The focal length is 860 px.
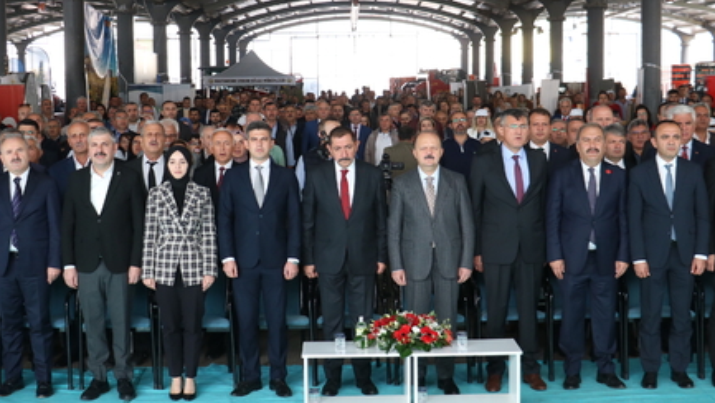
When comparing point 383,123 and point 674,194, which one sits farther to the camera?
point 383,123

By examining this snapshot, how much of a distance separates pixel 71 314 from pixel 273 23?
40.6 meters

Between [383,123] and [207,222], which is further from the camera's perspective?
[383,123]

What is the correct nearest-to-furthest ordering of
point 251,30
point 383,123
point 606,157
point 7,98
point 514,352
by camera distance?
point 514,352 < point 606,157 < point 383,123 < point 7,98 < point 251,30

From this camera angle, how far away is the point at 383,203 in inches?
219

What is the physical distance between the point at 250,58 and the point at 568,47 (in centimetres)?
3521

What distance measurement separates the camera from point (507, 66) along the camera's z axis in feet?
119

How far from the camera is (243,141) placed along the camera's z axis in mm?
6372

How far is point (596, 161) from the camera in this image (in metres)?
5.59

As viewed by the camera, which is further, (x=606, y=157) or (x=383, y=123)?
(x=383, y=123)

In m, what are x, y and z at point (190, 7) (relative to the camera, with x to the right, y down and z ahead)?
(-6.29, -7.31, 32.08)

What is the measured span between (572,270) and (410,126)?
373cm

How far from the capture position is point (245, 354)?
5.75 meters

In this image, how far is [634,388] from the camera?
576cm

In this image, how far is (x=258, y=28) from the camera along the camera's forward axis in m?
46.3

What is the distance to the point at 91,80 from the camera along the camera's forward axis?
15.1 meters

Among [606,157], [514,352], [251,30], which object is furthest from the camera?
[251,30]

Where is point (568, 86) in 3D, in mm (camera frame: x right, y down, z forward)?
(5496, -2986, 22283)

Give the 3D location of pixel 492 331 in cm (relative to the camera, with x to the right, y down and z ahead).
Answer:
(90, 86, 579)

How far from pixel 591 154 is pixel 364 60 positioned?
145 ft

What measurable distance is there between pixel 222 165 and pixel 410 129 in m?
3.01

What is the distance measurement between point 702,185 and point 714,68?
25167mm

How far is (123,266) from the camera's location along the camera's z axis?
18.1ft
